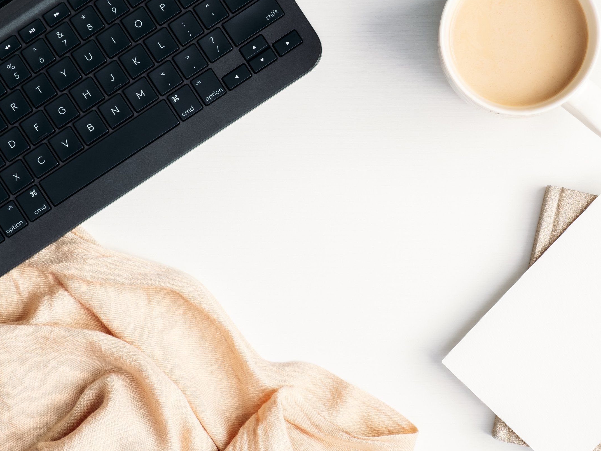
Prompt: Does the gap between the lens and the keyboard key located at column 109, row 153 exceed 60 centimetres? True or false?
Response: False.

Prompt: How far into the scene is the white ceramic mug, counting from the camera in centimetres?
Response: The white ceramic mug sits about 36.1 centimetres away.

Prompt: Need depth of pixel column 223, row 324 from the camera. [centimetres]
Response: It's 42.0 centimetres away.

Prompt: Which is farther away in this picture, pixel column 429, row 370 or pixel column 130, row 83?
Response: Farther: pixel column 429, row 370

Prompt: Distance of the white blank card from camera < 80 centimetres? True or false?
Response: True.

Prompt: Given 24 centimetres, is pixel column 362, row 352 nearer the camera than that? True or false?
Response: False.

